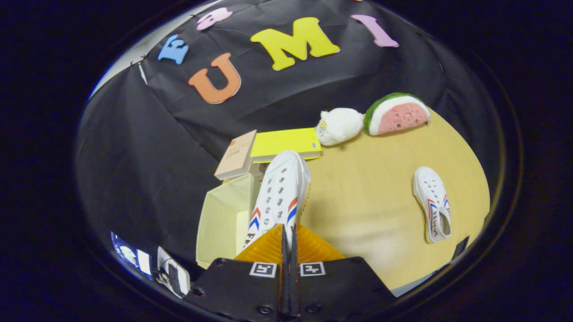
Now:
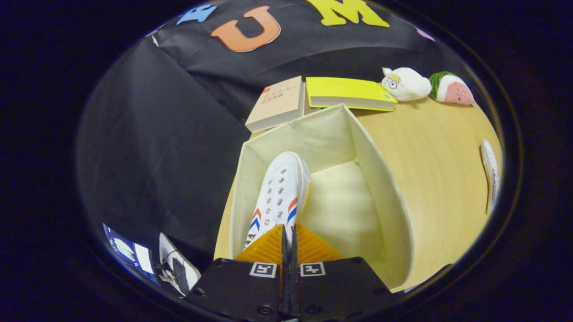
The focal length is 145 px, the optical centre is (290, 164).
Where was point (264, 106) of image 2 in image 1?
[227, 160]
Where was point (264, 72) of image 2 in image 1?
[233, 123]
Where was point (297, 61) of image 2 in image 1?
[256, 112]
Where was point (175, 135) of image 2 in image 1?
[169, 173]
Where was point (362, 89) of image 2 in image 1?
[293, 142]
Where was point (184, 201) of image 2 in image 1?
[177, 224]
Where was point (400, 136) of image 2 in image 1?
[317, 180]
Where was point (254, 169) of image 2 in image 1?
[212, 207]
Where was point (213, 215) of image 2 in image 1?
hidden
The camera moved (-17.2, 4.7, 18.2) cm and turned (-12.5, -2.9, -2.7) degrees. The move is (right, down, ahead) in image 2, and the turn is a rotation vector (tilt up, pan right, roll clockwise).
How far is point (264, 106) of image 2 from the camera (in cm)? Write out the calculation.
Match in image 1: (227, 160)
Lens distortion: too large to triangulate
Depth by eye: about 41.0 cm
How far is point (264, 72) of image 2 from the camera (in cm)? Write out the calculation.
Match in image 1: (233, 123)
Lens distortion: too large to triangulate
Depth by eye: about 57.8 cm
